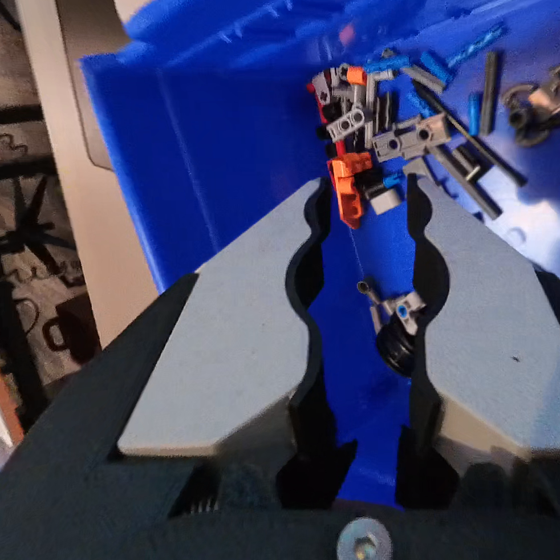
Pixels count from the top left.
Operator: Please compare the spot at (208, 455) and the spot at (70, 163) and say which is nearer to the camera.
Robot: spot at (208, 455)
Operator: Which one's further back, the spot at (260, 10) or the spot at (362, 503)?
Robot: spot at (362, 503)
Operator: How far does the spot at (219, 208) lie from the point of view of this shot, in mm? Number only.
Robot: 195
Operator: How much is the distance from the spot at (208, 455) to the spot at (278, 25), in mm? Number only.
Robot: 133
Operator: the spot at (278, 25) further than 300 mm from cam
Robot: No.
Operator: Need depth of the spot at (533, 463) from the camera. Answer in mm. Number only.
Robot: 59
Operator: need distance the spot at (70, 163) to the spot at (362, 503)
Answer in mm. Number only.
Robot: 379
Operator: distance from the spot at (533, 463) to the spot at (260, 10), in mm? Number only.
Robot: 132
